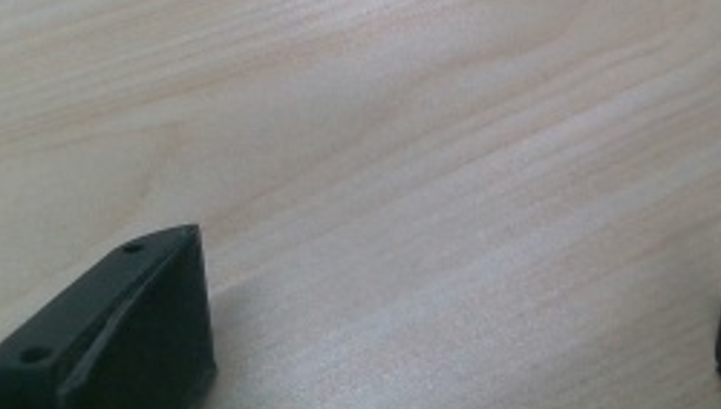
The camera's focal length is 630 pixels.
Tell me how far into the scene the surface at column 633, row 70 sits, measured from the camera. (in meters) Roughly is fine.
0.14m

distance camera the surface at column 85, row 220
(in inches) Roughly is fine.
5in

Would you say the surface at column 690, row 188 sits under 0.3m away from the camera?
Yes

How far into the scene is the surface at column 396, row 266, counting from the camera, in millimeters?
121mm

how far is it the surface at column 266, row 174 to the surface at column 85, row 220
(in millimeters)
37mm

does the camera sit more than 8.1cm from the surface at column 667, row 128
Yes

